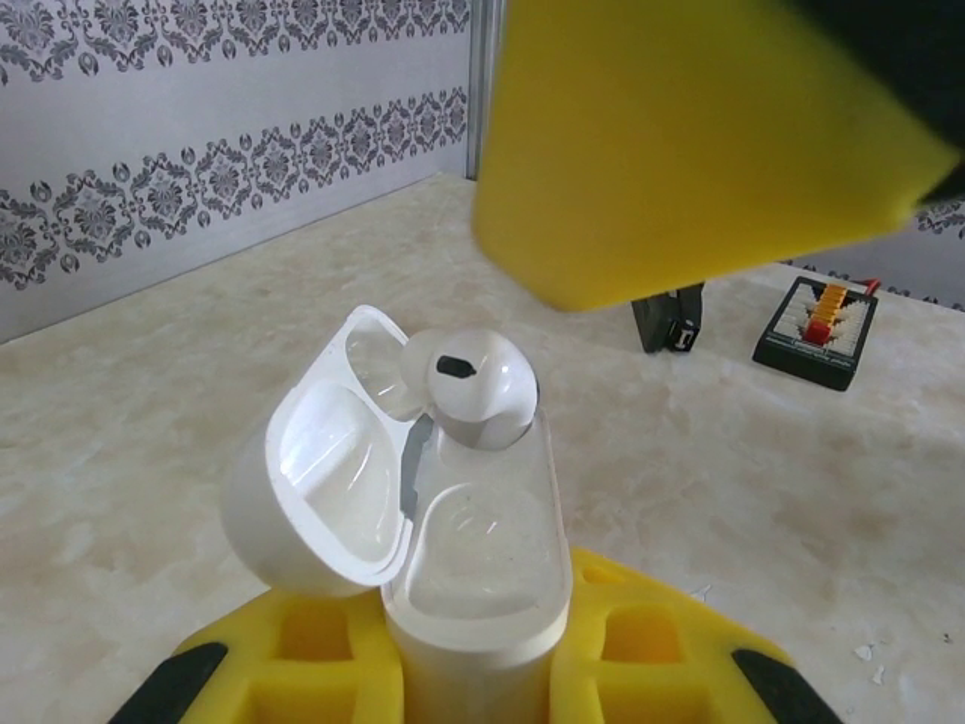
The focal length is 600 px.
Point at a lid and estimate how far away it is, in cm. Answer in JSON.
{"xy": [320, 490], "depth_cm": 6.4}
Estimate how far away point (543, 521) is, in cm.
7.6
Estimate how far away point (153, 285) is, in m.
0.52
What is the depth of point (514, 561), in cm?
7.0
